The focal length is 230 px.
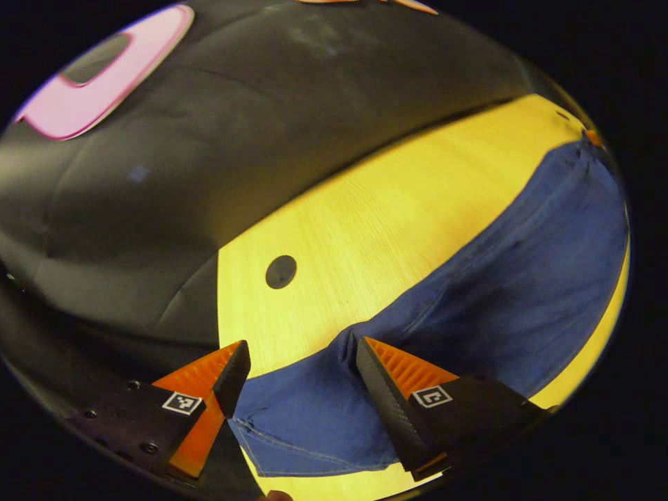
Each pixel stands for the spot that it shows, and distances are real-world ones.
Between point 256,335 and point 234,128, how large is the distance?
306 mm

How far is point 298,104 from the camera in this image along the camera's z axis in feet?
0.741

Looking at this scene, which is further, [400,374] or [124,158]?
[124,158]

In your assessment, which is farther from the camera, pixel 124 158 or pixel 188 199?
pixel 188 199

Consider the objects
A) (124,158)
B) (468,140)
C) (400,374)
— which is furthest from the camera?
(468,140)

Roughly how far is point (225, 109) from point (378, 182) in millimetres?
225

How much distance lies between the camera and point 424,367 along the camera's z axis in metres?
0.101

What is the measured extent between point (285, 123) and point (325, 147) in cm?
7.2

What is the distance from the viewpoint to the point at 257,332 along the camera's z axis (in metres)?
0.249

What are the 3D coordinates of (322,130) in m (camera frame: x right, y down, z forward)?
(-0.009, -0.190, 0.269)

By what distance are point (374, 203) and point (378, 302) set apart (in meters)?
0.132

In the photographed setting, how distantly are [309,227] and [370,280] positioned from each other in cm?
12.1

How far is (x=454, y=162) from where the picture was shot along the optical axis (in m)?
0.241

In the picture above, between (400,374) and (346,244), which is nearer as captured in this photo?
(400,374)

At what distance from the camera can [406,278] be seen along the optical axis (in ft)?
0.669

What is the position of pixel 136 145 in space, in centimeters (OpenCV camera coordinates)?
(-25.3, -16.7, 17.4)

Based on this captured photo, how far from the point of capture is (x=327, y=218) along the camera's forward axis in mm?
284

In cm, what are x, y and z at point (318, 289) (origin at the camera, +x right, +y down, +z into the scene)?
(-1.7, 4.9, 24.1)

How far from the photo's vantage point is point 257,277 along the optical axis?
0.296m

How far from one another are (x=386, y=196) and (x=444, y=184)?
0.075 meters

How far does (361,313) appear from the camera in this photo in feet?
0.681

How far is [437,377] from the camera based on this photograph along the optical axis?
8.8 cm

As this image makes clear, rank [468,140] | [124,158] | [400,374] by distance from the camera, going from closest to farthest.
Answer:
[400,374], [124,158], [468,140]
